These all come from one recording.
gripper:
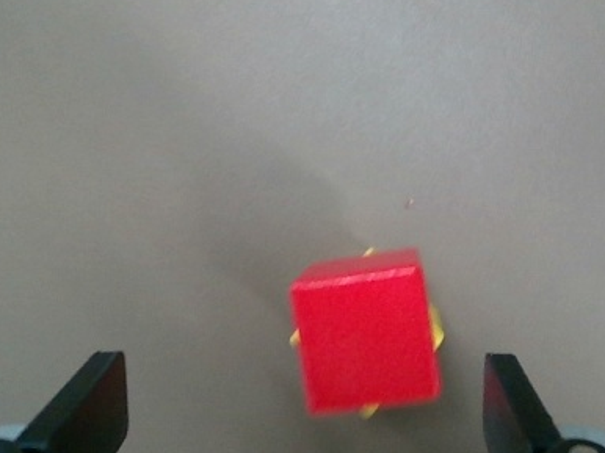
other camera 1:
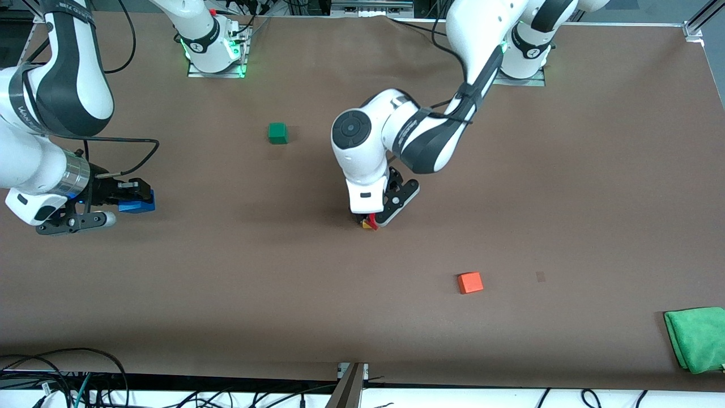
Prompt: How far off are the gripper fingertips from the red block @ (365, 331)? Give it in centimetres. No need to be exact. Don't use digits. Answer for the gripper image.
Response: six centimetres

